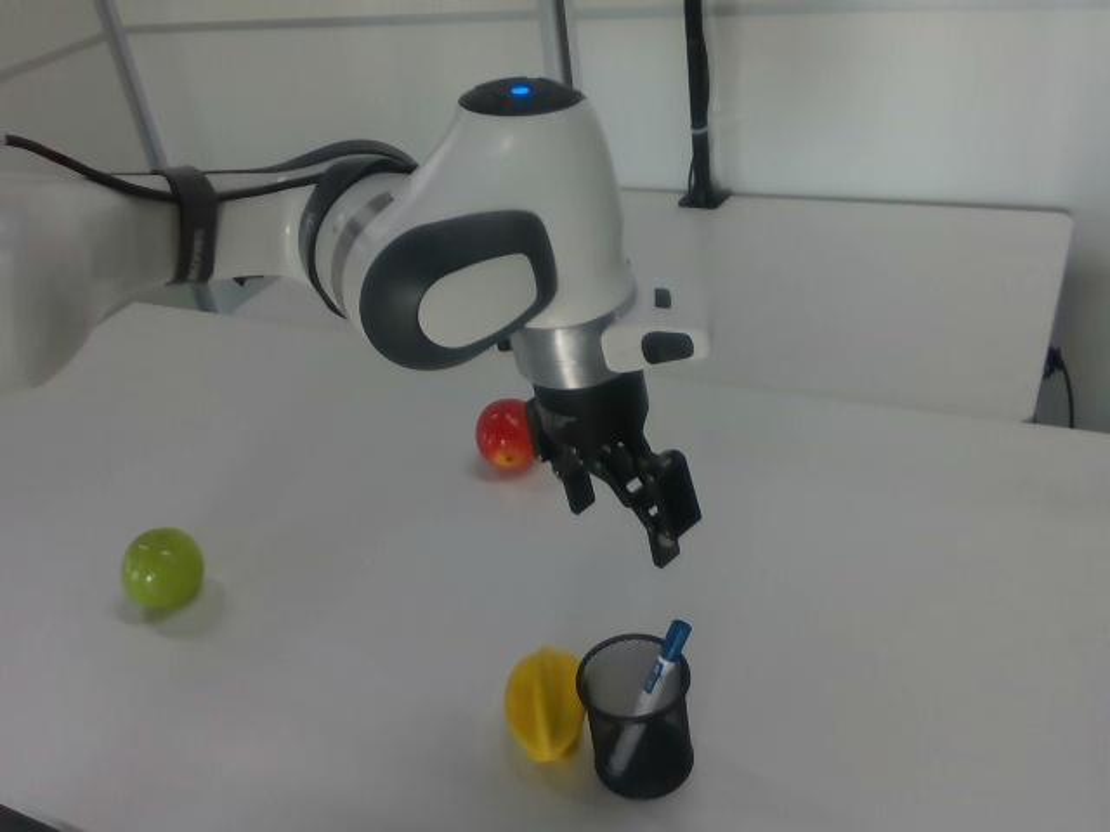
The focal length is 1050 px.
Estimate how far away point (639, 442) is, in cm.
70.5
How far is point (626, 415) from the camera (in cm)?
68.7
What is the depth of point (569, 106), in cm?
56.7
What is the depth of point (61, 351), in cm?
48.8
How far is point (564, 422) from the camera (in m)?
0.685
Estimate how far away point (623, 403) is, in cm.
68.1
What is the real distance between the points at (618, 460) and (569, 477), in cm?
9.4
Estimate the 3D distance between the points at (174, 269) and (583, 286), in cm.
23.4
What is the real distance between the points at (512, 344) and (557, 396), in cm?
4.4
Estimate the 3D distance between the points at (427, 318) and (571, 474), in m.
0.269
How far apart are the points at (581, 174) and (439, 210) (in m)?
0.083
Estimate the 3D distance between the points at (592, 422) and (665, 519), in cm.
8.4
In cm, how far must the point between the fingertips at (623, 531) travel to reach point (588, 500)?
4.4
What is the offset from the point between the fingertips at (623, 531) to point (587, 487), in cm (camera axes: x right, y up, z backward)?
-2.7, 3.1, -2.3
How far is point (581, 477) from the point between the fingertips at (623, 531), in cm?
5.2
